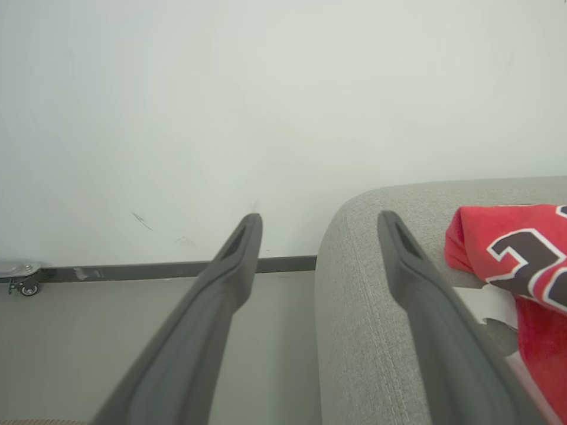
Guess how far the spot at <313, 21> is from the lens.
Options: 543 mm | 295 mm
543 mm

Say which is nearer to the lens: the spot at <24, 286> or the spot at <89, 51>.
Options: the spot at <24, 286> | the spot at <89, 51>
the spot at <89, 51>

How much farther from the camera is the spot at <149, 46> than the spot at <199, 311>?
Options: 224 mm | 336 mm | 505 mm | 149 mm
505 mm

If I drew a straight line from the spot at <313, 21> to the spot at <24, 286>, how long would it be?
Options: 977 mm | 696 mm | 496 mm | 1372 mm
977 mm

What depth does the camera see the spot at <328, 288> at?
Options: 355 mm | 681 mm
355 mm

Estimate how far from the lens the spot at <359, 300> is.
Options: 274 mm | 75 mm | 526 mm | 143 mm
274 mm

